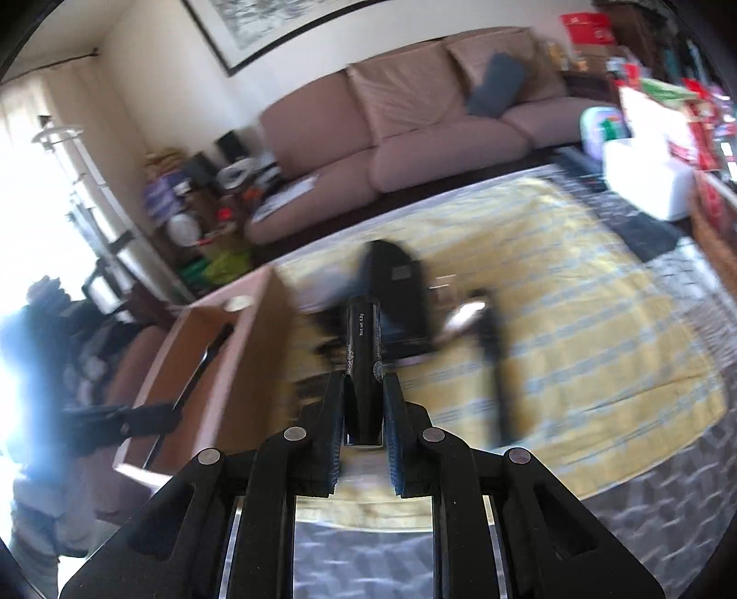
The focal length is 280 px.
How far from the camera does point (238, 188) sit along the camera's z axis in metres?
1.160

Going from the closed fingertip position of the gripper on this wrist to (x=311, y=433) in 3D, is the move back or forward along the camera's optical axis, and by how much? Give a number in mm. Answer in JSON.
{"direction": "back", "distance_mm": 53}

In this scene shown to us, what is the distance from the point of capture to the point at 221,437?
0.760 ft

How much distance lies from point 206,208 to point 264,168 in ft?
1.647

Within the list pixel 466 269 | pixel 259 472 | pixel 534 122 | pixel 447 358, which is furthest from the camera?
pixel 534 122

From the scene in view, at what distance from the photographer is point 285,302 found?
44.0 cm

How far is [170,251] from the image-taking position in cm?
157.4

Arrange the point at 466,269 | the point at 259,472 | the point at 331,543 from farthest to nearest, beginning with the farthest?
the point at 466,269, the point at 331,543, the point at 259,472

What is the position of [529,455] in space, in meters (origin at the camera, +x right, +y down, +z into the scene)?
(0.048, 0.043, 0.063)

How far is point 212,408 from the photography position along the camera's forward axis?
25.0 cm

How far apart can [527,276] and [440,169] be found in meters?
0.764

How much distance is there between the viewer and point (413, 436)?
7.8 centimetres

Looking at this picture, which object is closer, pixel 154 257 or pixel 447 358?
pixel 447 358

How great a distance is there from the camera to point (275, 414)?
32.6 centimetres

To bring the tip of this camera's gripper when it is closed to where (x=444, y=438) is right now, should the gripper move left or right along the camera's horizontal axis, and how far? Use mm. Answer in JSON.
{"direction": "right", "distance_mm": 23}

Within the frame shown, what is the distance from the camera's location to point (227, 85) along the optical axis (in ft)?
4.153

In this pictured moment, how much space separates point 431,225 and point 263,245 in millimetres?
918

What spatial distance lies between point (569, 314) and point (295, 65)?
1861mm

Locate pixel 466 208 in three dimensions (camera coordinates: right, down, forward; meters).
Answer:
(0.191, -0.177, 0.474)

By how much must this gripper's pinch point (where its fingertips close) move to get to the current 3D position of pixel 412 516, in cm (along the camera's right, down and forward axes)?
(4.1, 13.7, 5.5)

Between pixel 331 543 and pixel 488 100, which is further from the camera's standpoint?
pixel 488 100

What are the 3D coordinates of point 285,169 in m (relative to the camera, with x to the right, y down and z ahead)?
(-0.446, -0.797, 1.489)

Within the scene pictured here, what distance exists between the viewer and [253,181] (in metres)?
1.247

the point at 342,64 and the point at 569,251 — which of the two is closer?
the point at 569,251

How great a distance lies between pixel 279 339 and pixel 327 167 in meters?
1.172

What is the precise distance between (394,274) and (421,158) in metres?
0.810

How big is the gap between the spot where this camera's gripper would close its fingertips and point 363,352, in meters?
0.019
